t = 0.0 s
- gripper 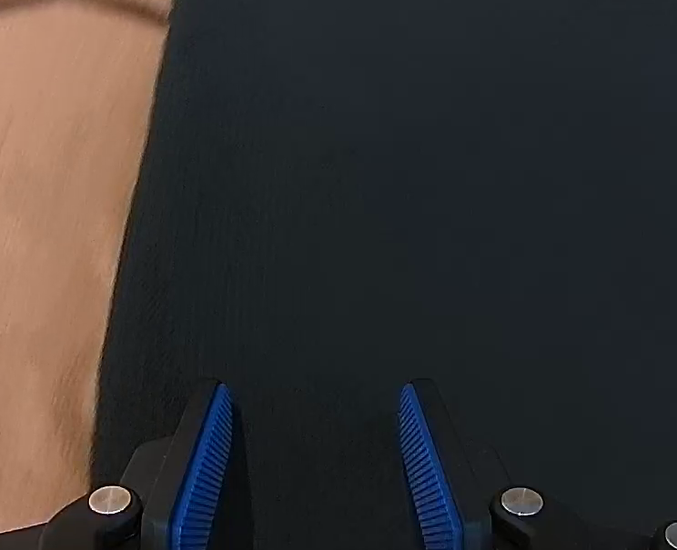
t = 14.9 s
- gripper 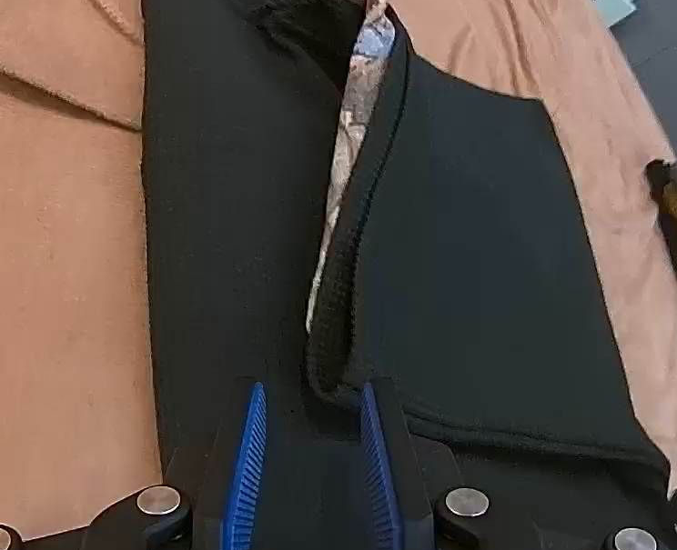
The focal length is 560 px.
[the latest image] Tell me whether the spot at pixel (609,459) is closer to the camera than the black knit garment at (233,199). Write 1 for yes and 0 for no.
0
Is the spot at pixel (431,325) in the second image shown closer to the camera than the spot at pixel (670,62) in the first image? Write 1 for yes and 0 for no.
1
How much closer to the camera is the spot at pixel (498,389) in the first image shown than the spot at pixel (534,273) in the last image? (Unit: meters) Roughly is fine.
0.12 meters
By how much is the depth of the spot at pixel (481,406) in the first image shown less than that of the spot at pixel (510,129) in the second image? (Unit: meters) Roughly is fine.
0.18 meters
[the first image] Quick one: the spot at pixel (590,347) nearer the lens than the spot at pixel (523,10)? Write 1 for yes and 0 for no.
1
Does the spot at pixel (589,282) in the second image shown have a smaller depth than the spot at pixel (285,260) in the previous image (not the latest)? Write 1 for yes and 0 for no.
0
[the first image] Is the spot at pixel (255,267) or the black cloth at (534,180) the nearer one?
The spot at pixel (255,267)
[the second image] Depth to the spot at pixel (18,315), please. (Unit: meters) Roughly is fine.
About 0.14 meters
